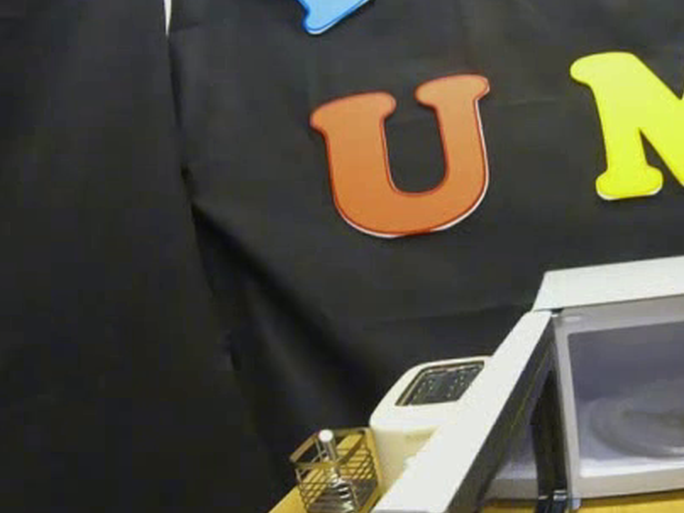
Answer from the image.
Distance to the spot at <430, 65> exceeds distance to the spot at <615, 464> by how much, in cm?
41.4
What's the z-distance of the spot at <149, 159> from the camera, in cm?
91.2
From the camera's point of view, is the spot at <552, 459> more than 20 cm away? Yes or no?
Yes.
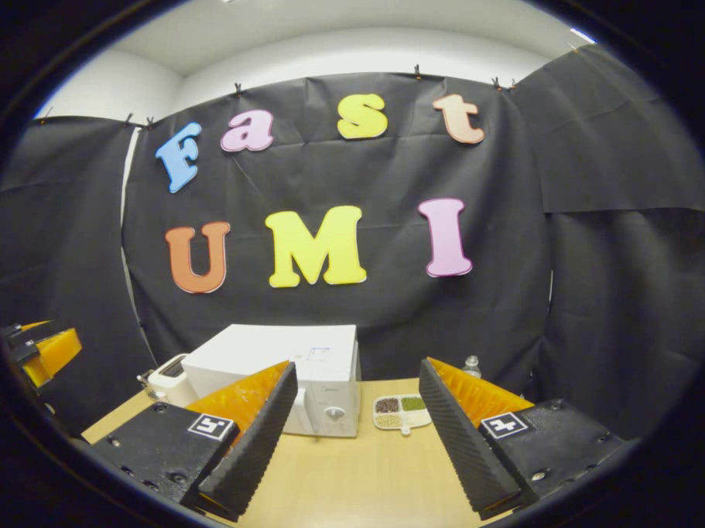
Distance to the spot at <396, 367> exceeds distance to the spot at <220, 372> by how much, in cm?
43.4
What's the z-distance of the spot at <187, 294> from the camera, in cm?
84.7
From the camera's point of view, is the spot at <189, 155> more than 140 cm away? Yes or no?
No.
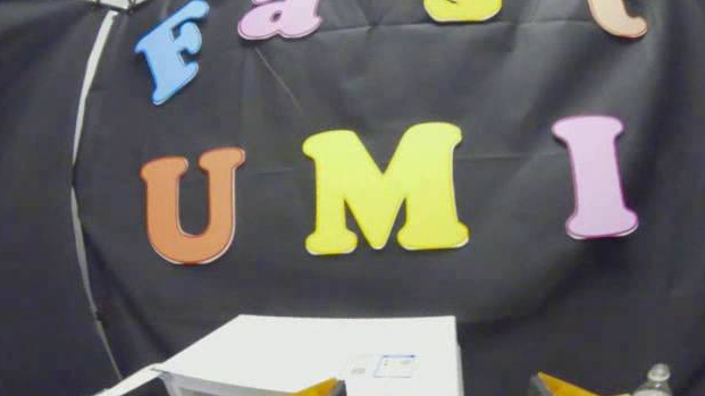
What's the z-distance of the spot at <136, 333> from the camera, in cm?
87.3
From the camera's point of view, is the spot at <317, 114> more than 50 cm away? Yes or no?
Yes.
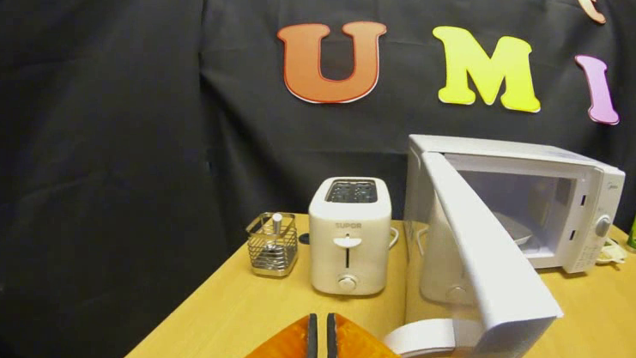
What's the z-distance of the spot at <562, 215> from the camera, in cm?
34.7
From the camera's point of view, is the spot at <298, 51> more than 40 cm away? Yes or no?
Yes.
